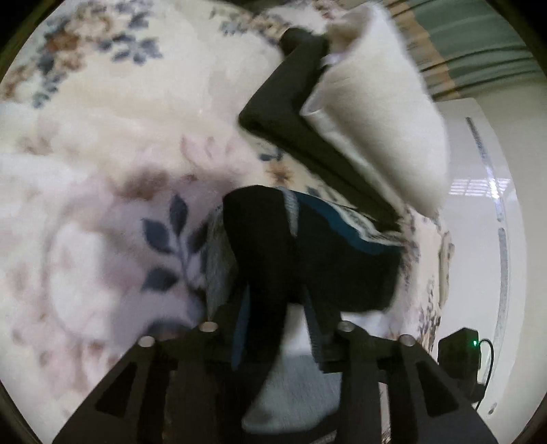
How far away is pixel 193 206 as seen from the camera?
123mm

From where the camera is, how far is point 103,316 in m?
0.081

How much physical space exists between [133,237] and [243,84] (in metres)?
0.157

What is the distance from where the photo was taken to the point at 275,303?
11.1cm

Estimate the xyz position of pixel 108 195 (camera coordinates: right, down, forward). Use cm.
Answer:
(-9.5, -2.1, 9.2)

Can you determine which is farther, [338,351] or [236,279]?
[236,279]

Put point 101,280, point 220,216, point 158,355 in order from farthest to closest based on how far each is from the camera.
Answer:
point 220,216 > point 101,280 > point 158,355

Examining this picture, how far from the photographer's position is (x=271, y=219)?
0.416 feet

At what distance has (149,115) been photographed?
11.0cm

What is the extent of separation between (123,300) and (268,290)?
84mm

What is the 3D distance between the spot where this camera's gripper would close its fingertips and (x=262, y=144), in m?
0.110

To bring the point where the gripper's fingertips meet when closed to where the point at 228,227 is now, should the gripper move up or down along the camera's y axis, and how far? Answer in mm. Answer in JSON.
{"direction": "up", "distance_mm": 37}

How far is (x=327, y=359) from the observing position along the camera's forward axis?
0.065 m

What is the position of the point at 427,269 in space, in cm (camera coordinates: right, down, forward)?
(37.3, 9.2, 40.0)

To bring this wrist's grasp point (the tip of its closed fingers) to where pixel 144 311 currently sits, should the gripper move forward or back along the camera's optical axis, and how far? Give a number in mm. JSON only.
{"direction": "back", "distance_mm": 33}

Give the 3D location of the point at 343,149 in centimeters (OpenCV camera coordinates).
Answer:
(5.7, -6.6, 15.5)

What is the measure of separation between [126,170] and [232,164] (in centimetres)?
7.4

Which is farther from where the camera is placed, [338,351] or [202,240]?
[202,240]

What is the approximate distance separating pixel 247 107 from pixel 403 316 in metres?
0.403

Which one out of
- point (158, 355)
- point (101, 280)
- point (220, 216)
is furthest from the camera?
point (220, 216)

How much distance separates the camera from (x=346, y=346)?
67 mm

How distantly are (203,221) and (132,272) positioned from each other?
55mm

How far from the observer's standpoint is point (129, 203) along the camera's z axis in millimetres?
99

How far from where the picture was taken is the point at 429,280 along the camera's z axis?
0.415 metres

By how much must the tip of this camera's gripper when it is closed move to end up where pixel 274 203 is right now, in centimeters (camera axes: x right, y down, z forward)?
(0.1, -5.2, 0.2)

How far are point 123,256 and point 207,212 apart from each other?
6.0cm

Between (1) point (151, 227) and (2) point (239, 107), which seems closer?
(1) point (151, 227)
